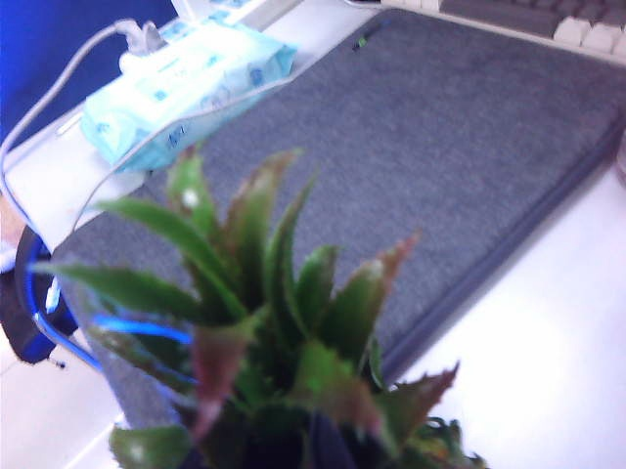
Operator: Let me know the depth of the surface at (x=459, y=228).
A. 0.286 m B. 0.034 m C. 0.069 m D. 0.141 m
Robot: A
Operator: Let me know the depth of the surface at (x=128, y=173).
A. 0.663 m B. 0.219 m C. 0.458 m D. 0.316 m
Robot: C
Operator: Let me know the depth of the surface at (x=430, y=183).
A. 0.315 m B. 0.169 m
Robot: A
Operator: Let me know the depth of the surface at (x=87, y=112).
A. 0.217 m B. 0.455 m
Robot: B
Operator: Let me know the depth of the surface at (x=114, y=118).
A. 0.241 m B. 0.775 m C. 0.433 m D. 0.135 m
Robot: C
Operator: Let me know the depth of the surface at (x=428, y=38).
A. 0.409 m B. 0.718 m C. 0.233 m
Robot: A
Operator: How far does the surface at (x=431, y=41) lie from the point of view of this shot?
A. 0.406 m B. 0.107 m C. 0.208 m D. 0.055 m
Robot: A
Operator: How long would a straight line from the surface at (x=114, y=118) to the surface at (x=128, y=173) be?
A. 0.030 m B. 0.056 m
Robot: B
